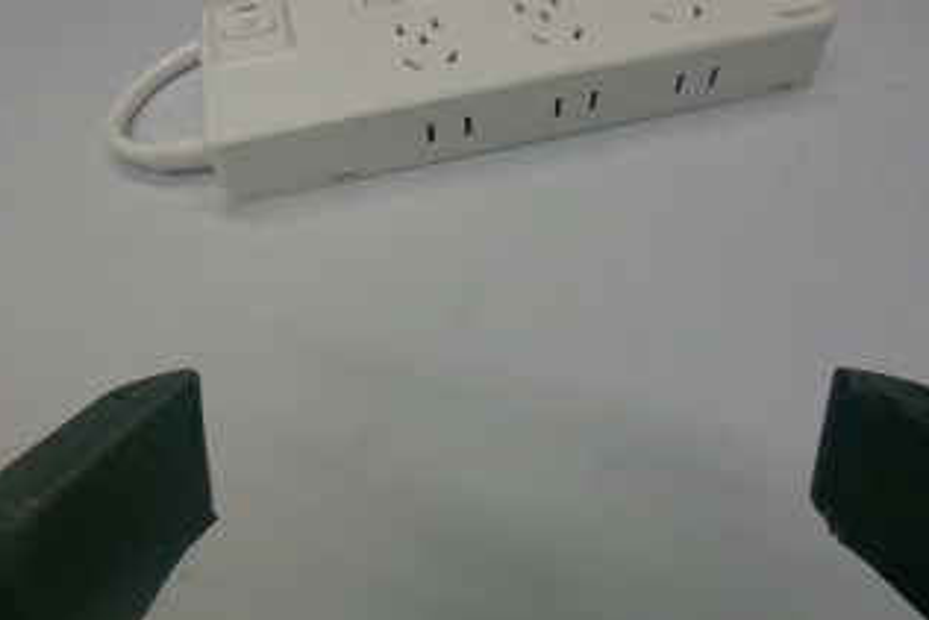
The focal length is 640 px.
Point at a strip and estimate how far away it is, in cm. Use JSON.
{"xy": [518, 71], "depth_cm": 20.6}
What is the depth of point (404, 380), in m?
0.170
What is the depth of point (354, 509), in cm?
15.0
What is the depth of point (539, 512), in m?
0.146
